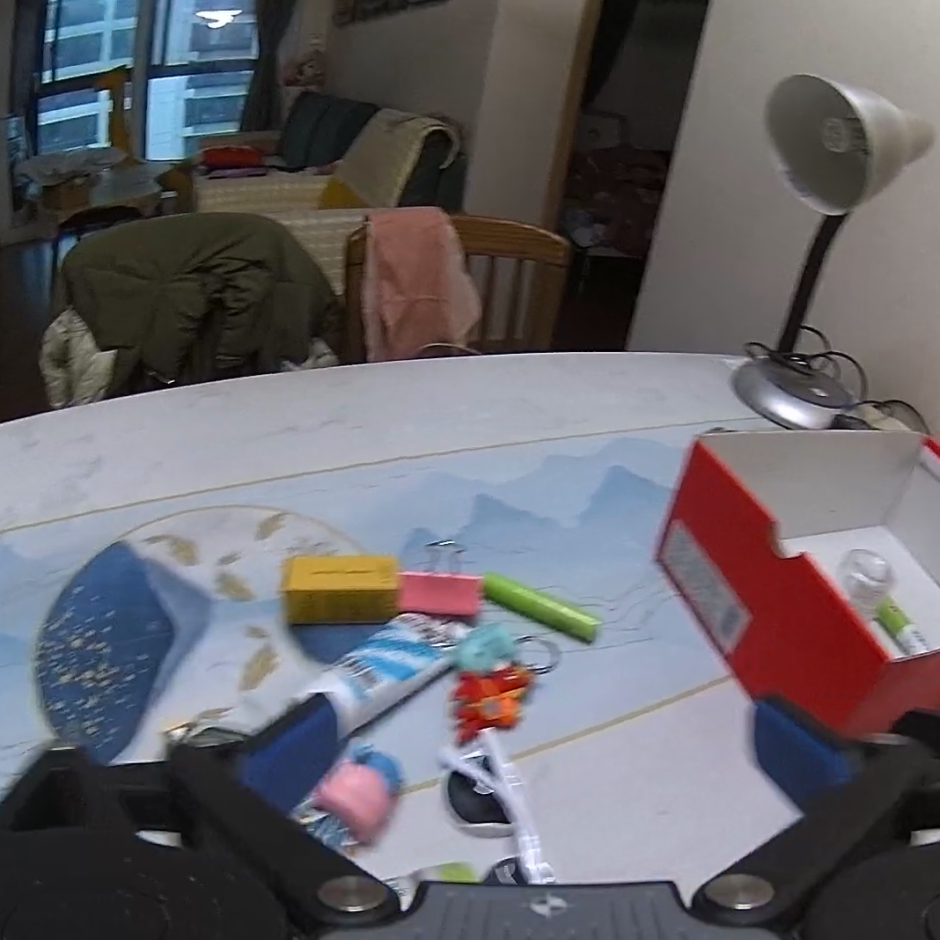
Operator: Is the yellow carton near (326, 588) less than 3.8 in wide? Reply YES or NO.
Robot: YES
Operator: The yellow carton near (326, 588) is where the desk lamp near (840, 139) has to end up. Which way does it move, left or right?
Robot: left
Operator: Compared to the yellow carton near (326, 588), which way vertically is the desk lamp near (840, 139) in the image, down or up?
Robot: up
